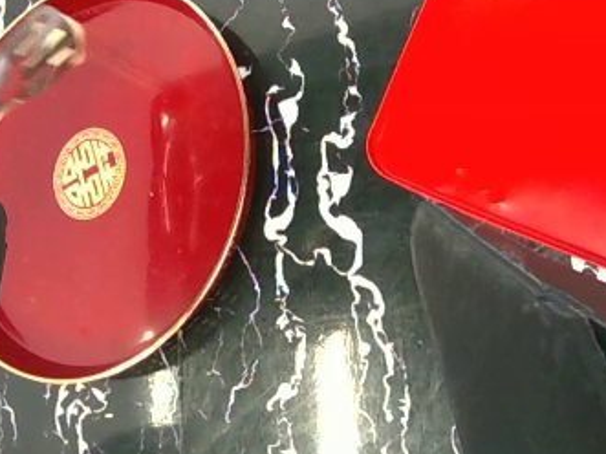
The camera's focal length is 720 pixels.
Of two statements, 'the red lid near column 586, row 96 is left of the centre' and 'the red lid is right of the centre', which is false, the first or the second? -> the first
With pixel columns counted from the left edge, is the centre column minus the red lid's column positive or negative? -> negative
